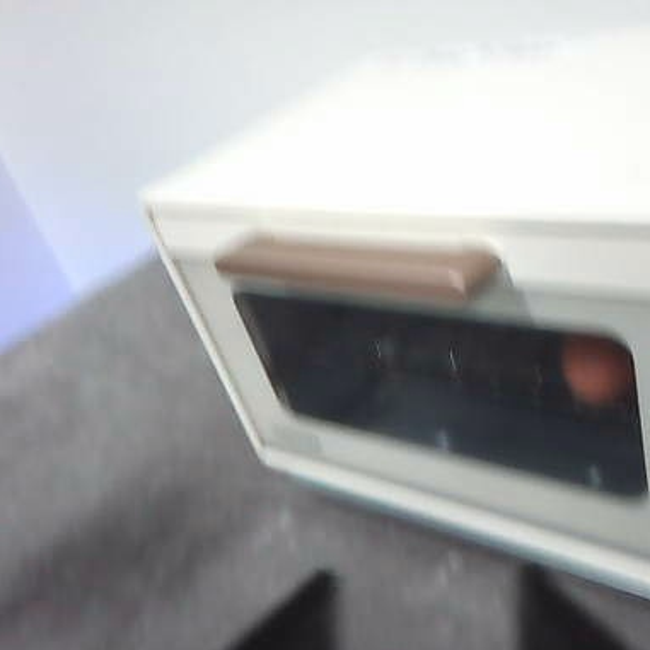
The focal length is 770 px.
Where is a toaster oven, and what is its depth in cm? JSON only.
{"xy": [591, 306], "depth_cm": 28.3}
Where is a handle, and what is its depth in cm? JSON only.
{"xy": [429, 273], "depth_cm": 28.4}
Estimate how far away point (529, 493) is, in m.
0.372
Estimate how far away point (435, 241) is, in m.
0.303
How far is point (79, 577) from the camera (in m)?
0.489
